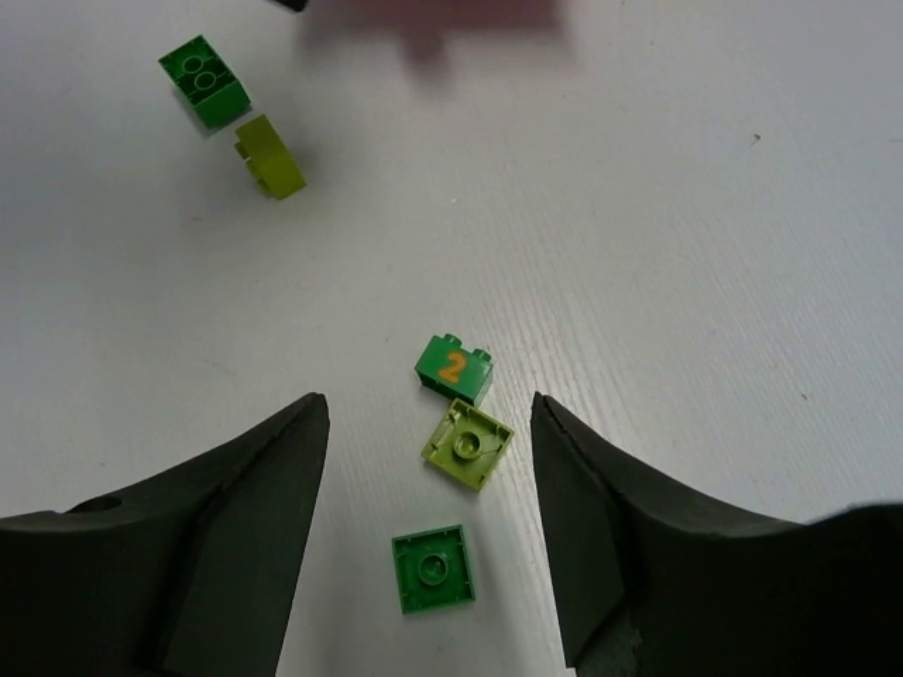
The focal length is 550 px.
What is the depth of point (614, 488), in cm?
8.6
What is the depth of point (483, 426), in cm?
26.2
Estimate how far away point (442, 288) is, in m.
0.300
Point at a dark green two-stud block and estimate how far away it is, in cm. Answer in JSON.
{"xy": [205, 81], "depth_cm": 33.3}
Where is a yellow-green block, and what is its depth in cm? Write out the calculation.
Pixel: (270, 155)
Edge pixels: (250, 169), (287, 147)
Size in pixels = √((287 − 250)² + (169 − 147)²) = 43 px
Physical size ≈ 2.4 cm
Depth = focal length × physical size / size in pixels = 550 × 2.4 / 43 = 30.7 cm
